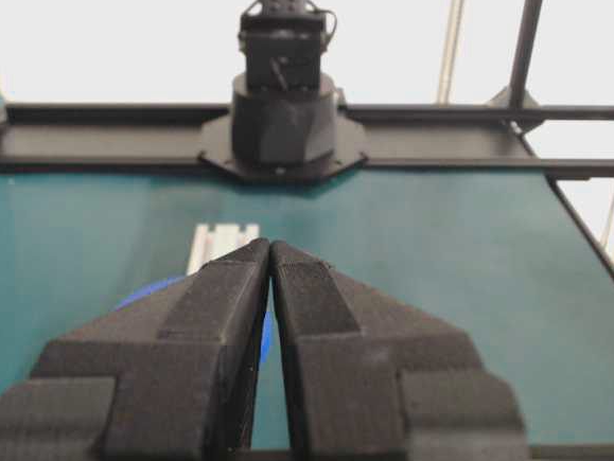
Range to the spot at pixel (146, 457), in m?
0.073 m

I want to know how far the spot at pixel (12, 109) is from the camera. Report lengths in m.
0.949 m

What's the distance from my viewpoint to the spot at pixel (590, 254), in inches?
27.0 in

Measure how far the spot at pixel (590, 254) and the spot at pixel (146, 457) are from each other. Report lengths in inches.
26.9 in

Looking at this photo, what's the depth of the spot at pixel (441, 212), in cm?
75.2 cm

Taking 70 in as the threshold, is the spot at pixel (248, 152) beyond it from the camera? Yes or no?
No

